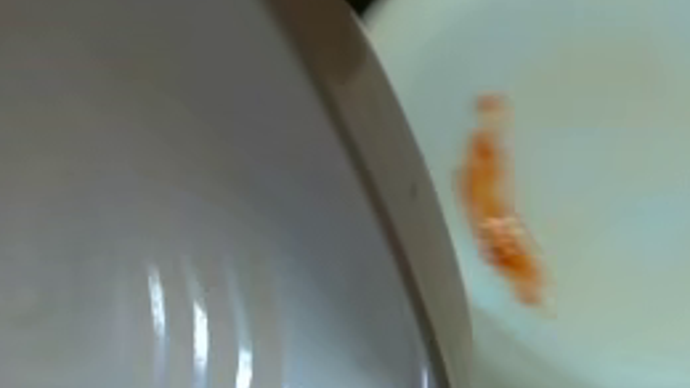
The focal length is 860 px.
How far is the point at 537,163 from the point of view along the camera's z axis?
0.254m

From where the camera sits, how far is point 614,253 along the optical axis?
0.838 feet

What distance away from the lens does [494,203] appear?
0.887 ft

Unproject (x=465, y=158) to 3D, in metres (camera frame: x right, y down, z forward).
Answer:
(0.038, -0.011, 0.267)

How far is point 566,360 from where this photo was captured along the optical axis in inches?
11.32

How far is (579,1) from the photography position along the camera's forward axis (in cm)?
21.4

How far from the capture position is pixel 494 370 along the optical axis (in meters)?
0.308

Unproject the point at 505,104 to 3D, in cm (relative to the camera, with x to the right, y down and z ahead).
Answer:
(4.8, -2.6, 24.8)

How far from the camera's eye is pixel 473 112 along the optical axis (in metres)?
0.255

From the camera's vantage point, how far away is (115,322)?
15.1 centimetres

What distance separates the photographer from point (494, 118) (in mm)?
253

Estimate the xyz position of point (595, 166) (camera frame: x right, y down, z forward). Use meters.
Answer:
(0.073, -0.008, 0.244)
